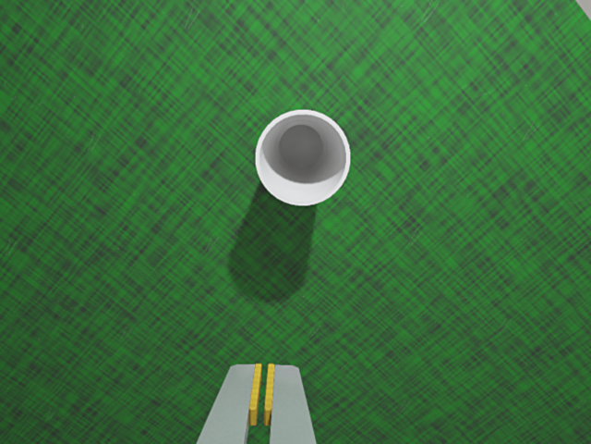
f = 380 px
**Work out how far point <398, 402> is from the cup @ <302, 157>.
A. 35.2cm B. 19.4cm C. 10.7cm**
A.

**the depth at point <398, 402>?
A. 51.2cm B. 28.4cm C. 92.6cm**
A.

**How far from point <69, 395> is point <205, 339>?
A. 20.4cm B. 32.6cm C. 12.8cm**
A.

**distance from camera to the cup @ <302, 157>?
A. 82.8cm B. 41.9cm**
B.

